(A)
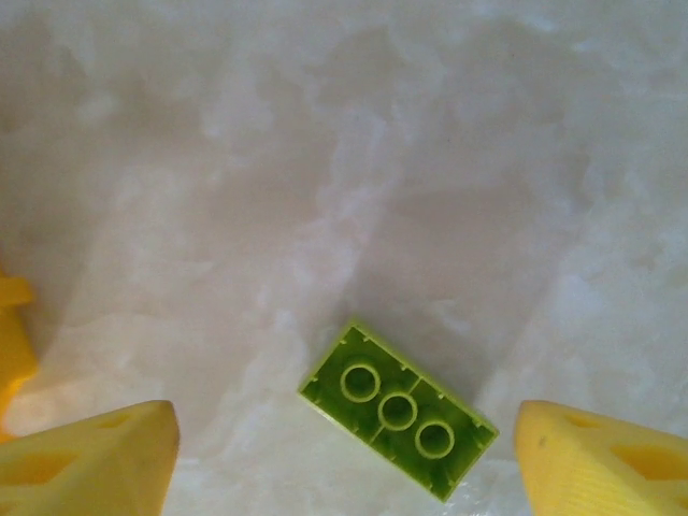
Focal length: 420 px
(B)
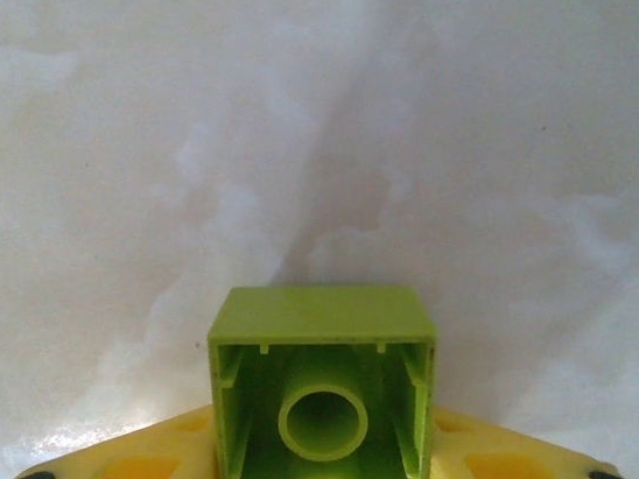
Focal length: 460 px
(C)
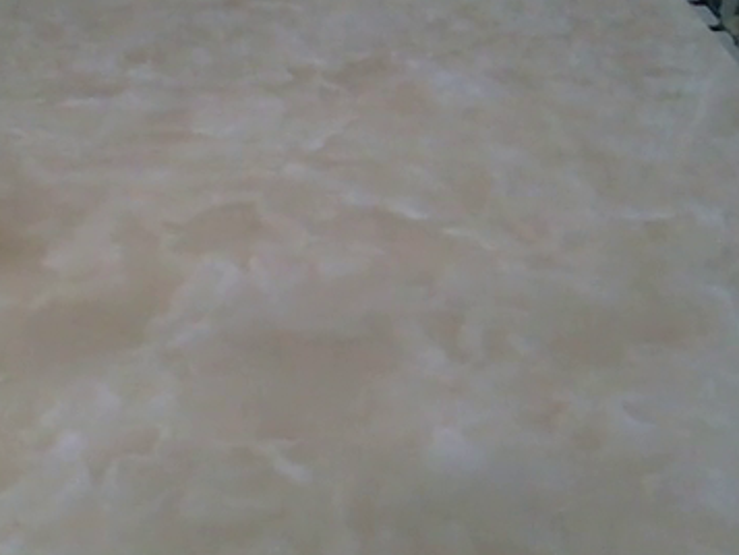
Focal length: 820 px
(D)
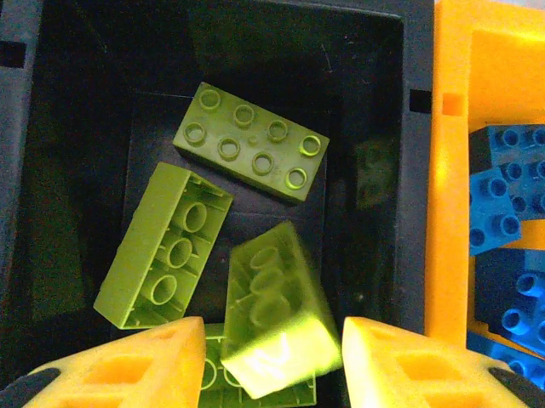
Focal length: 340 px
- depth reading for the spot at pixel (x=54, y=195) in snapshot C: 12.3 inches
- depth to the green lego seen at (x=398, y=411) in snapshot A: 5.9 inches
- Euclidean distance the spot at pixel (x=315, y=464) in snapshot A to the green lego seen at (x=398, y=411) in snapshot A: 1.7 inches
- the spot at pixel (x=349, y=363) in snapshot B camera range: 2.9 inches
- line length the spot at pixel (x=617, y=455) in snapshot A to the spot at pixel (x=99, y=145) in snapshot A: 7.4 inches
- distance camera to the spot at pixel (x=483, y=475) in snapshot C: 9.4 inches
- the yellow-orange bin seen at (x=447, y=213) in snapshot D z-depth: 3.7 inches
